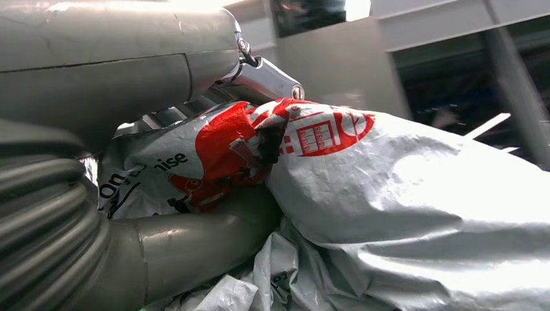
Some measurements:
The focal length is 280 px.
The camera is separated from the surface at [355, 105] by 36.7 centimetres.
